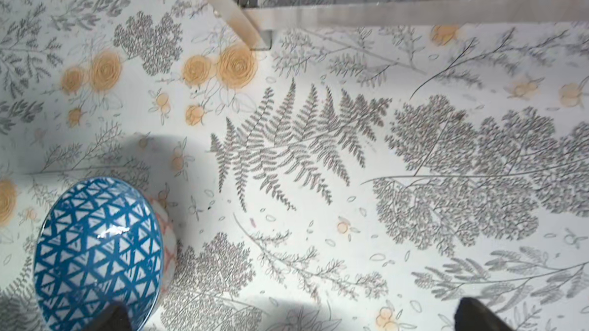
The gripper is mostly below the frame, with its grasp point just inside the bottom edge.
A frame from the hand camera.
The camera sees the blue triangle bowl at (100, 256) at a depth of 28.3 centimetres.
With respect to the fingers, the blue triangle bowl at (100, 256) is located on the left.
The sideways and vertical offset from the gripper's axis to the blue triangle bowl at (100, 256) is 16.4 centimetres to the left and 12.9 centimetres down.
